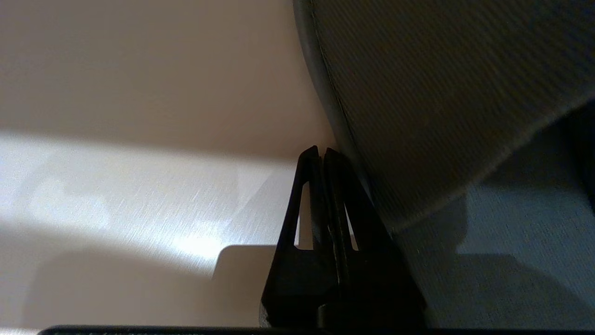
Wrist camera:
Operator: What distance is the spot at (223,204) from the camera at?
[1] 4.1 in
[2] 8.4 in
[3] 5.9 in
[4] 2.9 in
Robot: [3]
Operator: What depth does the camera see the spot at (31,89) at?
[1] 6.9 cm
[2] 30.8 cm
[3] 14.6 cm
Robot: [3]
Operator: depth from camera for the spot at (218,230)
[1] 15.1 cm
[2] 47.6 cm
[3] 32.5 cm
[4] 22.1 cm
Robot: [1]
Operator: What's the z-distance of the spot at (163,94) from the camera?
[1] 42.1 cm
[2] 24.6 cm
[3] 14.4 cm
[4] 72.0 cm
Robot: [3]
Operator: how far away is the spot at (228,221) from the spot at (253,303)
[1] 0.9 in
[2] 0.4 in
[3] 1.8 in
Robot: [3]
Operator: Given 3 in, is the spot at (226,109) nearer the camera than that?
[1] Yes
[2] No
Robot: [2]
